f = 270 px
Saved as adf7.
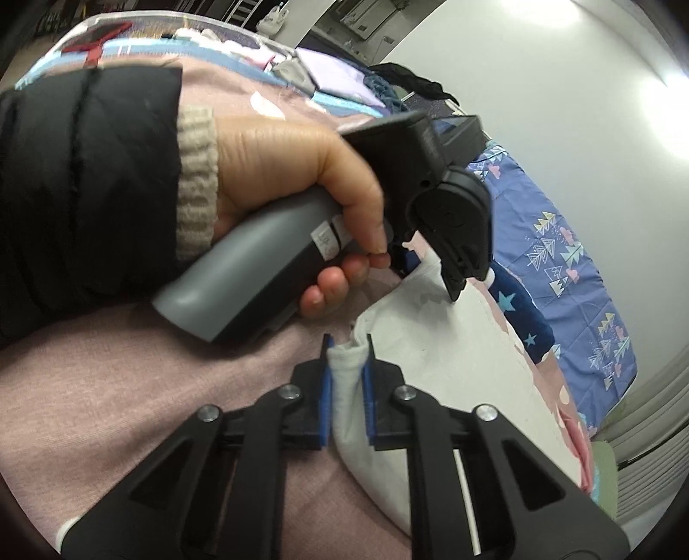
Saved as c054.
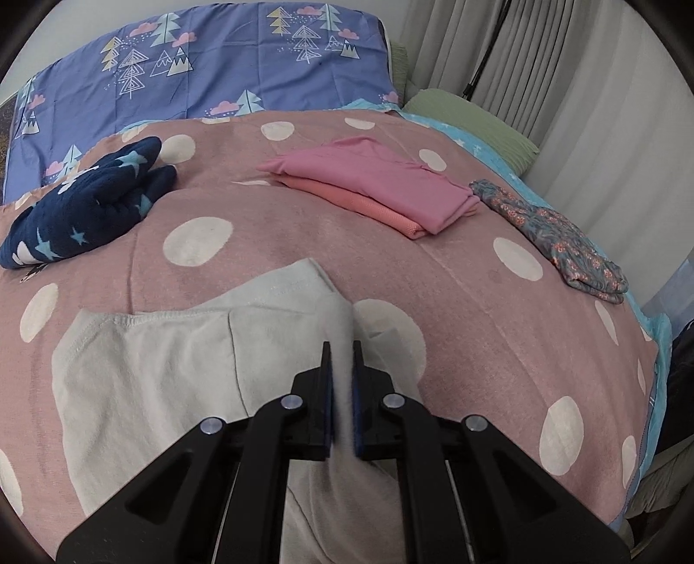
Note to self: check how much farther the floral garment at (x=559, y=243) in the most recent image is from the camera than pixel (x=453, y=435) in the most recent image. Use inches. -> 7.7
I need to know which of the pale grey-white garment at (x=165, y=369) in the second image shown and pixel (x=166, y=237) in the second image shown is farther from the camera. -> pixel (x=166, y=237) in the second image shown
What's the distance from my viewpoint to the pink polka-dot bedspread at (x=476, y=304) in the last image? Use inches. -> 8.1
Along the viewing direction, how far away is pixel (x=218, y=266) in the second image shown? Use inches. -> 7.6
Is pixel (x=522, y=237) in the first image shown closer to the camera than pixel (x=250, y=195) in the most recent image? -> no
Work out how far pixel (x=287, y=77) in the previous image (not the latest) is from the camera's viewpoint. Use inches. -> 16.3
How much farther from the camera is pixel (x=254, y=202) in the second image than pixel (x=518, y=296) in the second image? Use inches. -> 2.2
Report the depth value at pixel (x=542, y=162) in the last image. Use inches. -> 28.5
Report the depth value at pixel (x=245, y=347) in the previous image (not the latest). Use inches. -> 4.1
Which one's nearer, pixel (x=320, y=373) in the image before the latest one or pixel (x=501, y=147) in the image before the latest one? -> pixel (x=320, y=373) in the image before the latest one
